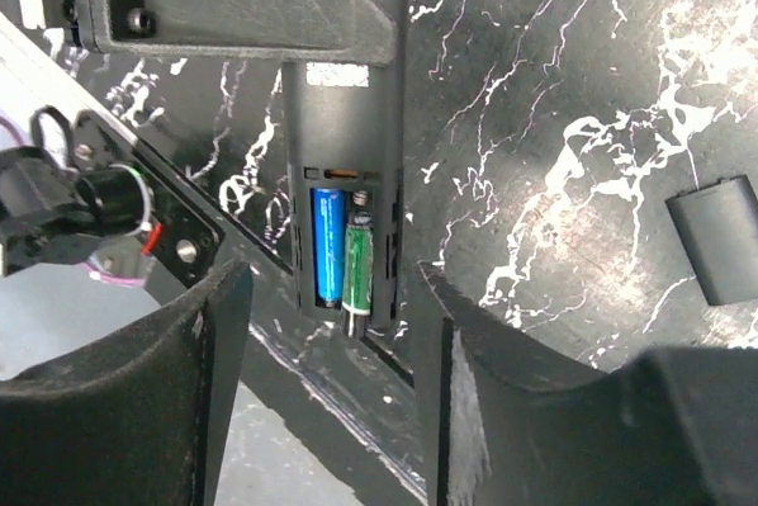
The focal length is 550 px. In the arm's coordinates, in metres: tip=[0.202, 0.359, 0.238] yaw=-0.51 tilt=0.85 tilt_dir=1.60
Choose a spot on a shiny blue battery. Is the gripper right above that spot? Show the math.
Shiny blue battery: pixel (328, 198)
Going straight down, the gripper lands at: (388, 243)
Gap right in the picture ≈ -0.016 m
Gap up in the picture ≈ 0.015 m
Picture right, in the arm's axes = (cos(yaw), sin(yaw)) = (cos(-0.51), sin(-0.51)) = (0.873, -0.488)
Picture up, in the arm's axes = (-sin(yaw), cos(yaw)) = (0.488, 0.873)
Move = gap right · picture right + gap up · picture up = -0.016 · (0.873, -0.488) + 0.015 · (0.488, 0.873) = (-0.007, 0.021) m
New position = tip + move = (0.202, 0.359) + (-0.007, 0.021) = (0.195, 0.380) m
Distance to move = √((-0.007)² + 0.021²) = 0.022 m
Lined up (within 0.02 m)? 0.022 ≥ 0.02, so no
